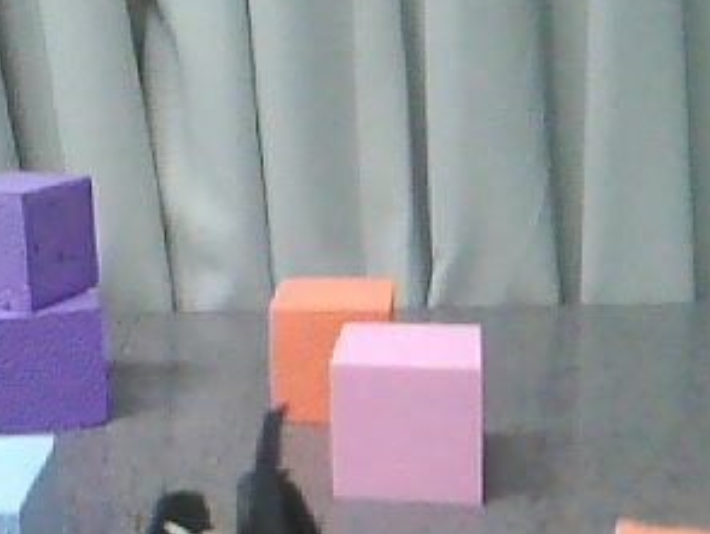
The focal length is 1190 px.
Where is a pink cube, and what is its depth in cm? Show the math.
Position in the image: (406, 390)
Edge pixels: (406, 324), (406, 498)
Span in pixels = 498 - 324 = 174 px
Real span ≈ 7.6 cm
Distance from the camera = focal length * real span / span in pixels = 1190 * 7.6 / 174 = 52.0 cm
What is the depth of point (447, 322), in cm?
75.6
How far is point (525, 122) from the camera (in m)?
0.756
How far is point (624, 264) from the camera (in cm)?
77.7
